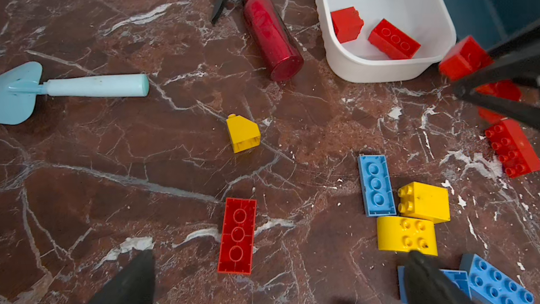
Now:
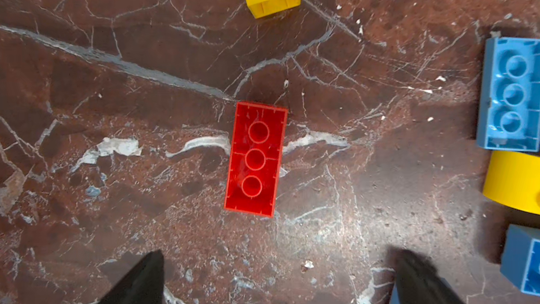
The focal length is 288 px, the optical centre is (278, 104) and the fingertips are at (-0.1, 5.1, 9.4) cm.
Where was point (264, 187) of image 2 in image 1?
[244, 253]
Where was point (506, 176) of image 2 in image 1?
[384, 231]
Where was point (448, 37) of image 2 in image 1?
[339, 158]
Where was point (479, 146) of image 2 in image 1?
[368, 216]
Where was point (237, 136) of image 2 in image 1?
[227, 220]
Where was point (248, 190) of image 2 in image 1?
[233, 257]
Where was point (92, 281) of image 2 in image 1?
out of view
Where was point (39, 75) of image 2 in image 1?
[85, 196]
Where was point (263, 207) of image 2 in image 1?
[244, 267]
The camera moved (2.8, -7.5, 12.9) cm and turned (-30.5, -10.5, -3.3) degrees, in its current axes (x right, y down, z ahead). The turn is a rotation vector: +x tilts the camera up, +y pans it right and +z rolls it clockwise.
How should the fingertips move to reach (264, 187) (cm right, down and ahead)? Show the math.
Same point in image 1: (244, 253)
Lens distortion: small, but non-square pixels can throw off triangulation
Estimated depth ≈ 17.9 cm
Right of the camera ≈ -0.9 cm
Down from the camera ≈ 4.8 cm
Offset = (right, down, depth) - fingertips = (-0.9, 4.8, 17.9) - (-0.1, 5.1, 9.4) = (-0.8, -0.3, 8.5) cm
Between the fingers? no
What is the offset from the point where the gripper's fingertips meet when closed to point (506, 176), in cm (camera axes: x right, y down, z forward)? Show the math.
Same point in image 1: (384, 231)
Lens distortion: small, but non-square pixels can throw off triangulation
Estimated depth ≈ 18.0 cm
Right of the camera ≈ 14.2 cm
Down from the camera ≈ 4.2 cm
Offset = (right, down, depth) - fingertips = (14.2, 4.2, 18.0) - (-0.1, 5.1, 9.4) = (14.3, -0.9, 8.6) cm
Between the fingers? no
